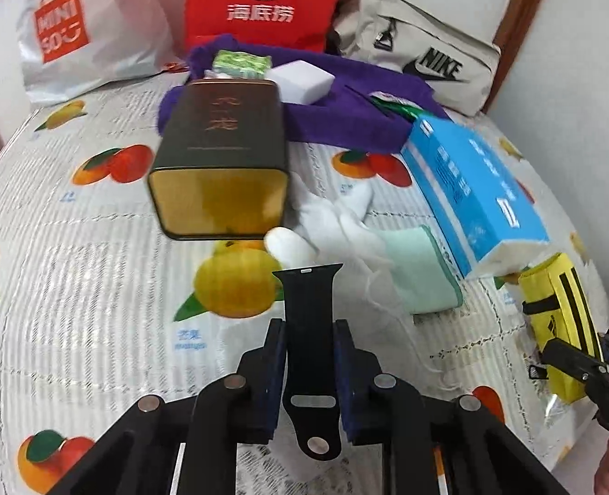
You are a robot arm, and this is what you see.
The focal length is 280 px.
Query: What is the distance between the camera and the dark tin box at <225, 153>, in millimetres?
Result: Approximately 139mm.
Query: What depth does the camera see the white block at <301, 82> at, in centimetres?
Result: It's about 25cm away.
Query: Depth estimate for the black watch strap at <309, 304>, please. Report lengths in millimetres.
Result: It's roughly 116mm from the lens.
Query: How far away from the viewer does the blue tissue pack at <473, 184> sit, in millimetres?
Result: It's 188mm away.
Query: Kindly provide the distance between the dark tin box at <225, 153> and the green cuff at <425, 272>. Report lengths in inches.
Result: It comes to 6in.
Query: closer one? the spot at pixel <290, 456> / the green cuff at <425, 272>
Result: The spot at pixel <290, 456> is in front.
